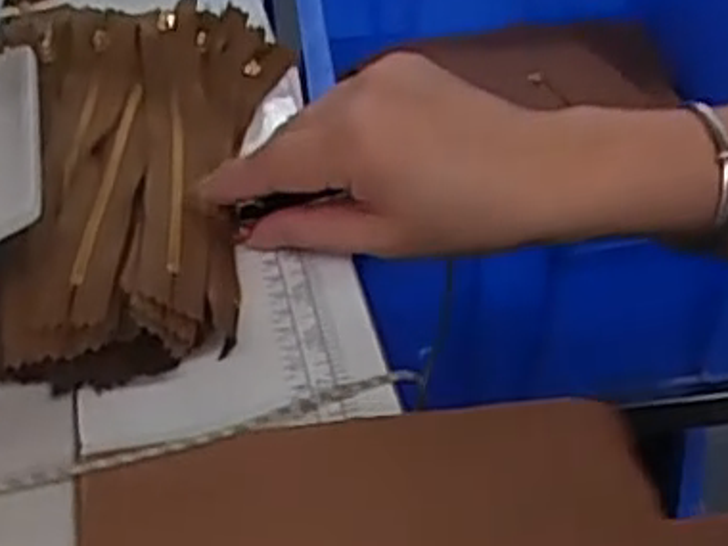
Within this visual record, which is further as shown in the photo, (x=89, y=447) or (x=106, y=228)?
(x=106, y=228)

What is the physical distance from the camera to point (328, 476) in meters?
0.356

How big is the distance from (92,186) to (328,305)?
0.107 m

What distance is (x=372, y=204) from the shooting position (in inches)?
16.28

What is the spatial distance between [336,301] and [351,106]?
8.1 cm

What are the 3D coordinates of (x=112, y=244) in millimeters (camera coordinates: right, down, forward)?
(-96, -11, 426)

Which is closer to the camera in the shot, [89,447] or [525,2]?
[89,447]

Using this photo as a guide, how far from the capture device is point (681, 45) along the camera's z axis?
1.077 m

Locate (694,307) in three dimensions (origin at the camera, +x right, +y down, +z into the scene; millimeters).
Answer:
(199, 21, 669)

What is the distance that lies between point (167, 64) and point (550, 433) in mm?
266

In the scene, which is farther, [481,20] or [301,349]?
[481,20]

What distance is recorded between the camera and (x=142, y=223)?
1.419 feet

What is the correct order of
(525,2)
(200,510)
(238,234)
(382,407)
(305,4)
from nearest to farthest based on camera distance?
(200,510) < (382,407) < (238,234) < (305,4) < (525,2)

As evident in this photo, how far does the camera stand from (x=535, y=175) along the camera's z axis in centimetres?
42.1

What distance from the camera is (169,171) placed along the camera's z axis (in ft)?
1.491

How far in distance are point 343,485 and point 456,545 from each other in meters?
0.040

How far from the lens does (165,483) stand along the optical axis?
359 millimetres

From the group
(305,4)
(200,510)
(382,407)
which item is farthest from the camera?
(305,4)

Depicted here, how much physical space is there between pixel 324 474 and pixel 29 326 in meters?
0.118

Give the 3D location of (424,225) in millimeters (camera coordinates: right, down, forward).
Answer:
(23, -18, 416)

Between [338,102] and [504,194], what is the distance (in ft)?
0.235

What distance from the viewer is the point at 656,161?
423mm

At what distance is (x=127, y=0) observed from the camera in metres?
0.644
